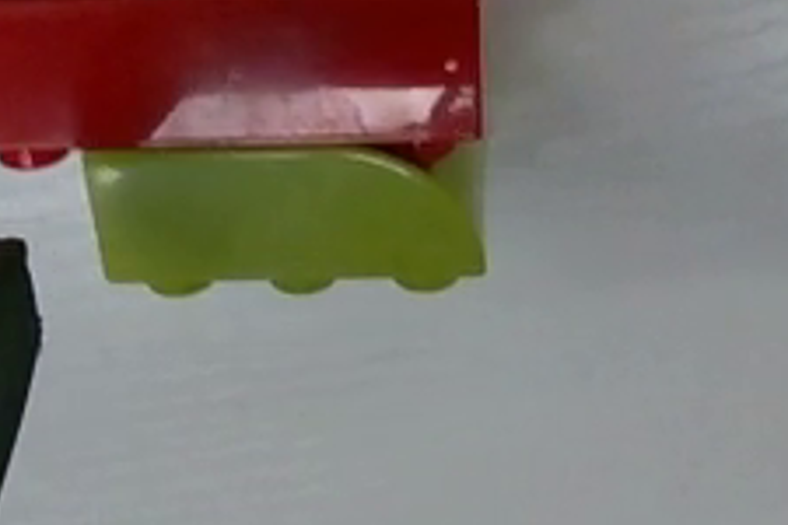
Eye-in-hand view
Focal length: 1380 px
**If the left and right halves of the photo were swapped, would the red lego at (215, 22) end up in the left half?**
no

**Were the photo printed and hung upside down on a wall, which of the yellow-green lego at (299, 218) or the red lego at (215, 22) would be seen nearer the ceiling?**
the yellow-green lego

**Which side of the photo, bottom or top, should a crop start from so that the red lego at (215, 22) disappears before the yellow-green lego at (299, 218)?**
top

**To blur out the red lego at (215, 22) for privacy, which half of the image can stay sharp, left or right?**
right

